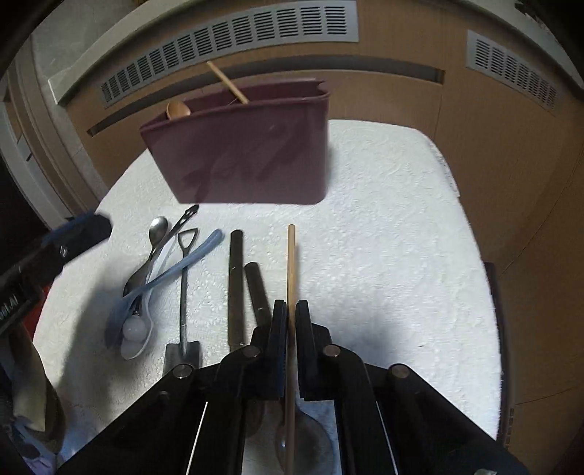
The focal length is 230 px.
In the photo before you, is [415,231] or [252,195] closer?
[415,231]

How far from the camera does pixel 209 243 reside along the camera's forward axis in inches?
7.65

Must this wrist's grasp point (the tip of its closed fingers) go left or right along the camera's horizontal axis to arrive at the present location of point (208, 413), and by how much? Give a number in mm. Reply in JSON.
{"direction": "left", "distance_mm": 24}

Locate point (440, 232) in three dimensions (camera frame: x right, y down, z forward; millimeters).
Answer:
(141, -14, 177)

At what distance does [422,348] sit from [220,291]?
0.512 feet

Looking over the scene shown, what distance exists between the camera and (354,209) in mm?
205

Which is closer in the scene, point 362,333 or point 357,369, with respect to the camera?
point 357,369

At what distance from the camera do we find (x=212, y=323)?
6.02 inches

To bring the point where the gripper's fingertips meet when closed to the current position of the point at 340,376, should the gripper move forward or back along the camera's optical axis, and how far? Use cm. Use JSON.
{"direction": "back", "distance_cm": 6.5}

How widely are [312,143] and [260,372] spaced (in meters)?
0.158

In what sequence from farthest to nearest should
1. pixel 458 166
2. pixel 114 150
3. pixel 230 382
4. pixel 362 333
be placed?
pixel 114 150 > pixel 458 166 > pixel 362 333 > pixel 230 382

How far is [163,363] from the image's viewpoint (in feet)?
0.440

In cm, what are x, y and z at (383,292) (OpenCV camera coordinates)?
(6.8, 3.2, 15.3)

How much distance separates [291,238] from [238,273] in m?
0.051

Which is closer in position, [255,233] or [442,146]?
[255,233]

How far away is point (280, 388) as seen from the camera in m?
0.065

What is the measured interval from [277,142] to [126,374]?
0.230 meters

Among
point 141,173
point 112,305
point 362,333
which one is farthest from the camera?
point 141,173

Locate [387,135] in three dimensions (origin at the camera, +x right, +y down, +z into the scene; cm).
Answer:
(15.2, -17.4, 29.5)

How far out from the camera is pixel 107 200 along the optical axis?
29.4cm

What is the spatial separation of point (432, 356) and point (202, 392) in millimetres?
141

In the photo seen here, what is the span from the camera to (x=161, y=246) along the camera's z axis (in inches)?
8.10

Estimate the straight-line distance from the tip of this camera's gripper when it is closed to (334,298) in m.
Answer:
0.040

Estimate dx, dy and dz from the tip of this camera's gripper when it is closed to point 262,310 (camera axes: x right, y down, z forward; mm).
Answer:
(-20, 7, 22)

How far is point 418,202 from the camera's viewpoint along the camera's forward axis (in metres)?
0.202

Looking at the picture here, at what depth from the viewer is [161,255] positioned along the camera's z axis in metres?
0.199

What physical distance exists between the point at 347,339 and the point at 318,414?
53 millimetres
